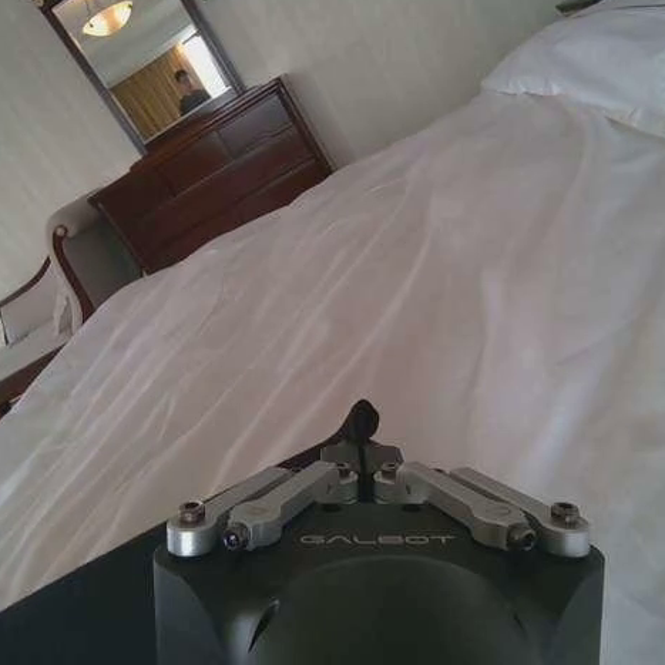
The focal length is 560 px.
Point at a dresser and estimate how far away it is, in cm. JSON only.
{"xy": [241, 163], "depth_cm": 279.8}
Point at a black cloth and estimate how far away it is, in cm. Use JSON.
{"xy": [200, 96], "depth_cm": 306.9}
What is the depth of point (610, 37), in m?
0.780
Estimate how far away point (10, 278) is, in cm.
354.3
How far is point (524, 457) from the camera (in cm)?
34.4
